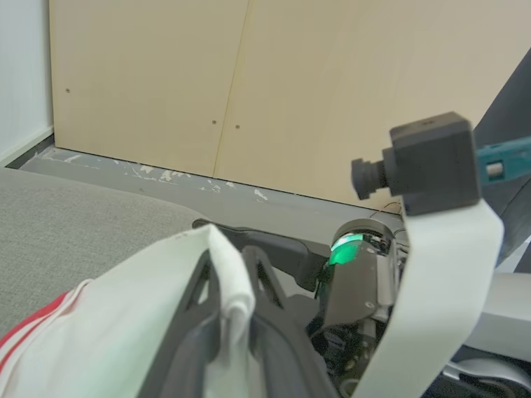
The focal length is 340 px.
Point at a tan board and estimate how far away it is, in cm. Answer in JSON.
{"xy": [144, 18], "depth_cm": 98.2}
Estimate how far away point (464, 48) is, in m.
1.03
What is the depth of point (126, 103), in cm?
110.7
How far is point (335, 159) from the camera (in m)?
1.24
